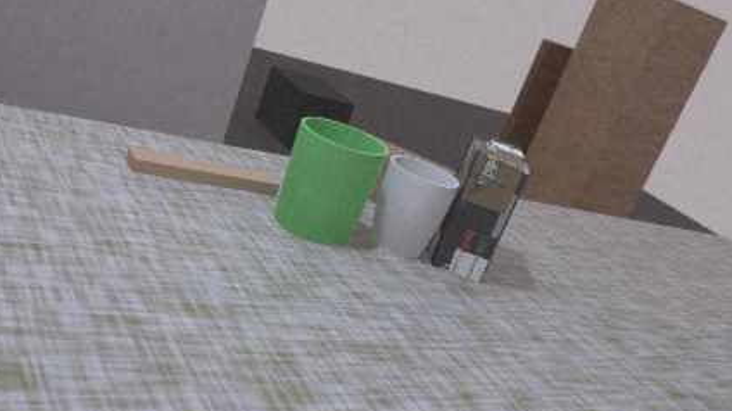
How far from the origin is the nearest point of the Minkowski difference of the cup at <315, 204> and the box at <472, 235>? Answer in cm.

7.9

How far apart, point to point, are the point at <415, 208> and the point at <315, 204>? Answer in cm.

9.8

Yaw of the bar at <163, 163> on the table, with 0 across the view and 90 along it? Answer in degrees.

27

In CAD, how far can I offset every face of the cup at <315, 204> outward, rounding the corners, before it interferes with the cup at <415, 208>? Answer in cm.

1.4

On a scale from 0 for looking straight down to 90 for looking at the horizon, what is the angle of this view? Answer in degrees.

73

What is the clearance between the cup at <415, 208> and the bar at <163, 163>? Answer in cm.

9.6

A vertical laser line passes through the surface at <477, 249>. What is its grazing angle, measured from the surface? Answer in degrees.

0

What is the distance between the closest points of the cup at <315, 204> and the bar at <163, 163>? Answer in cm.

2.5

